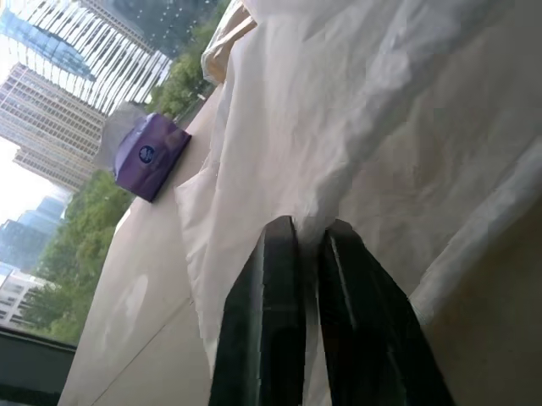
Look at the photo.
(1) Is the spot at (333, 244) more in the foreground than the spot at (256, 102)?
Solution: Yes
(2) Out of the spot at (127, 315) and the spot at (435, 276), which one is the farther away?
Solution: spot at (127, 315)
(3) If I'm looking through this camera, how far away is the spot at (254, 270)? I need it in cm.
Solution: 7.0
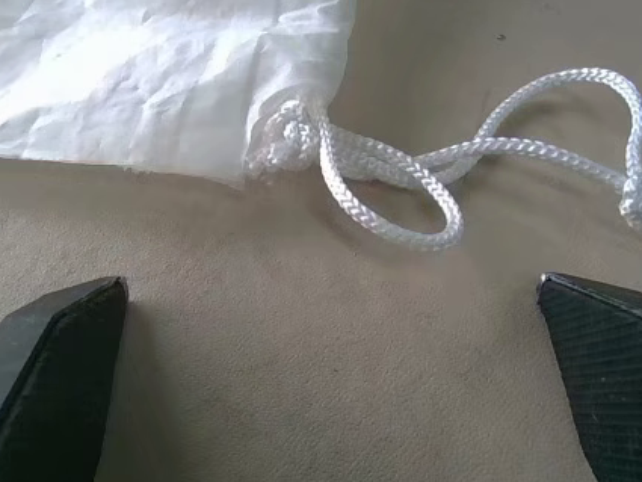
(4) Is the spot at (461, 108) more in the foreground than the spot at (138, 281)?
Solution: No
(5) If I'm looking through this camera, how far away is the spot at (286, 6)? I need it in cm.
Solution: 10.4
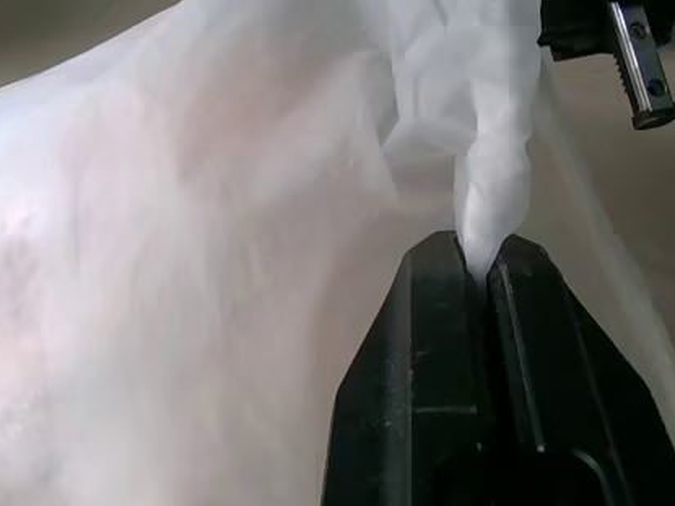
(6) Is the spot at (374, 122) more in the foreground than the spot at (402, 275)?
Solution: No
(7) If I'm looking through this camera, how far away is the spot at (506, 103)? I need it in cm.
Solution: 8.8
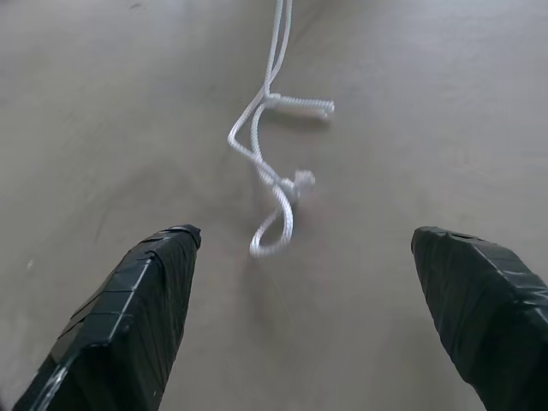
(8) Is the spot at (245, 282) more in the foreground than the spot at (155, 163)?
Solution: Yes
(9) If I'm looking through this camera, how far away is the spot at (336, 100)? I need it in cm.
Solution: 16.5
